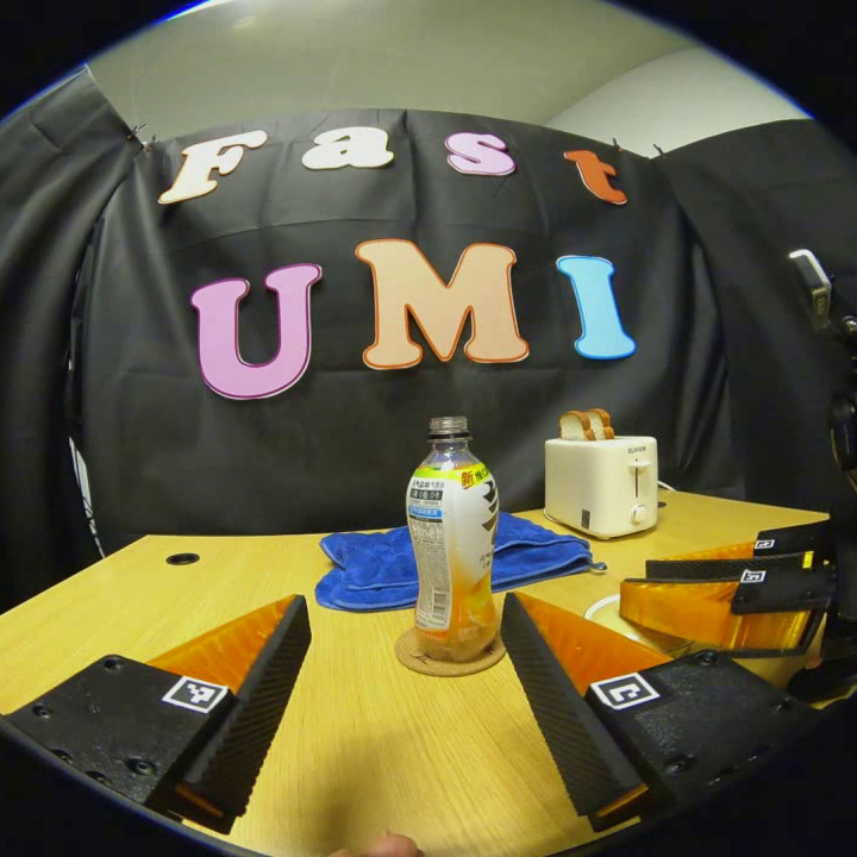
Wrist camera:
If the white toaster started tipping sideways toward the bottle seen at (450, 492), which side of the white toaster, left or right as the camera sees it, would need a brace?
Answer: left
Would the white toaster get closer to the centre if the camera's view shifted left?
Answer: no
